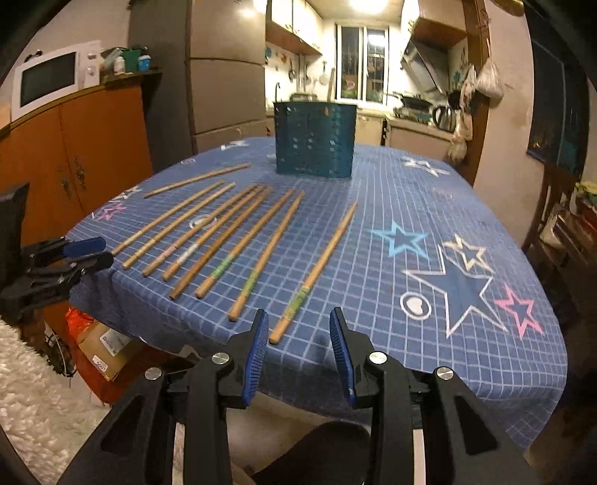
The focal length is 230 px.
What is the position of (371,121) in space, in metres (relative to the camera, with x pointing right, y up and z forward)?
(0.938, 1.701, 2.468)

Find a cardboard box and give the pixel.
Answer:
(108,347)

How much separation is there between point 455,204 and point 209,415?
443 millimetres

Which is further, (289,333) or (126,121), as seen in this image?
(126,121)

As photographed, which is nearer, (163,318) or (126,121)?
(163,318)

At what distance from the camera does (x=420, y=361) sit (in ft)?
0.41

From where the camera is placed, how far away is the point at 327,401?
14.2 cm

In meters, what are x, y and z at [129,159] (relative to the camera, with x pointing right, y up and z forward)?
(-0.733, 0.412, 0.738)

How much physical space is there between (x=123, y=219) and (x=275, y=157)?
1.222ft

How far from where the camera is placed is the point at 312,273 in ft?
0.63

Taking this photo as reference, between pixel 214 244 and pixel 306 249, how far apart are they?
95mm

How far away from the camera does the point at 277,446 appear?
59.0 cm

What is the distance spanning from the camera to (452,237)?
24.7 centimetres

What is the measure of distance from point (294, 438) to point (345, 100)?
149.31 inches

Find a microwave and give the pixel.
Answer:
[52, 76]

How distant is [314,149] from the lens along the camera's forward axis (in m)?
0.37

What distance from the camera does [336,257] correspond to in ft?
0.71

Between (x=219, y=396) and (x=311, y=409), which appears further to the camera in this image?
(x=311, y=409)

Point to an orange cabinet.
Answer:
(74,156)

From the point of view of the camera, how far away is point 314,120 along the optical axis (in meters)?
0.33
